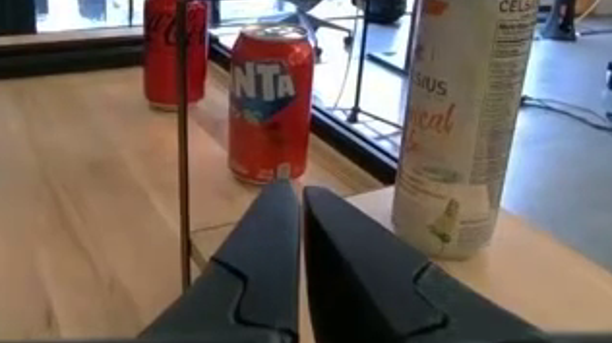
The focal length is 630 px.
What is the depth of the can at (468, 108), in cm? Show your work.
Real size ~ 5.4 cm
Endpoints: (408, 100), (515, 115)
Size in pixels = sqrt((515 - 408)**2 + (115 - 100)**2) = 108 px
Distance from the camera = focal length * real size / size in pixels = 630 * 5.4 / 108 = 31.5 cm
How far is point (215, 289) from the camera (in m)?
0.068
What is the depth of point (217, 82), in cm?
74.7
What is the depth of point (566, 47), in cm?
435.4
